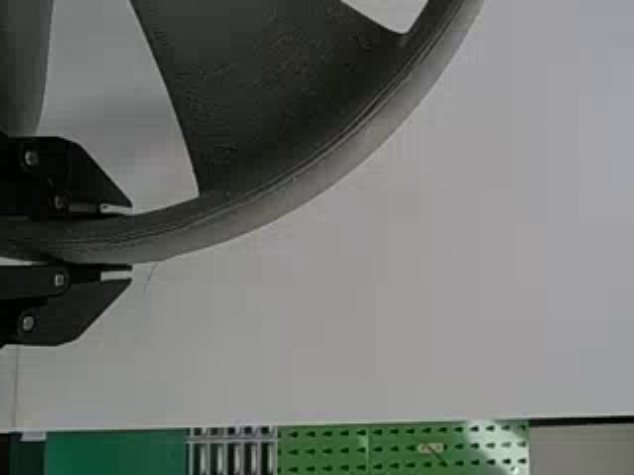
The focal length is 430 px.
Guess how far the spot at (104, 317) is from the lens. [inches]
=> 14.5in
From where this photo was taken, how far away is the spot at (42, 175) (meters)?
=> 0.114m
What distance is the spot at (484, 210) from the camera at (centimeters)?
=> 41.4cm
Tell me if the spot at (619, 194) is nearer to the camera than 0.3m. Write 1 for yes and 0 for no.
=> 0
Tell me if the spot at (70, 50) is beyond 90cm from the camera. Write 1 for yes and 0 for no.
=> 0
